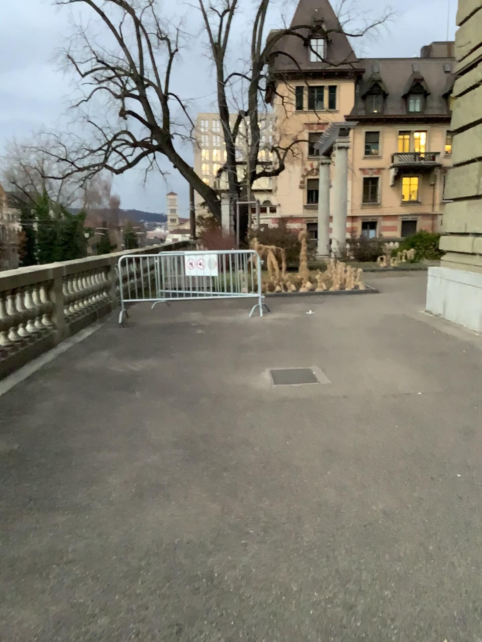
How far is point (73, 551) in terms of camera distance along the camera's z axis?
8.30 ft

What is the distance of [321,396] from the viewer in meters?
4.72

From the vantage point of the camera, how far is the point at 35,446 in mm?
3850

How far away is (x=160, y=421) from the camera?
14.0 feet

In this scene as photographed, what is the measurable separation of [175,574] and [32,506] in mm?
1096

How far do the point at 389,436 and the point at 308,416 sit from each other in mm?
710

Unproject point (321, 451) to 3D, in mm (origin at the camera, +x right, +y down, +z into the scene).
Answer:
(542, 916, 3549)

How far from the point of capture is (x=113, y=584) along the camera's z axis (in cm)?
228

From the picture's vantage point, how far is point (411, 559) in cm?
235

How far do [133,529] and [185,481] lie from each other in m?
0.55

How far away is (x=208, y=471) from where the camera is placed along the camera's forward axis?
3.33 meters

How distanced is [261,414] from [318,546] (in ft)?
6.30

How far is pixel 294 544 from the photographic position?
2.50 meters

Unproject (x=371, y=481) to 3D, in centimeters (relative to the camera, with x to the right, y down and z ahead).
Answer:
(76, 97, 308)

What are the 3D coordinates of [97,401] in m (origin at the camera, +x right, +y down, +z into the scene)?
(-1.29, 0.79, 4.84)

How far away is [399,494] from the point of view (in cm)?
292
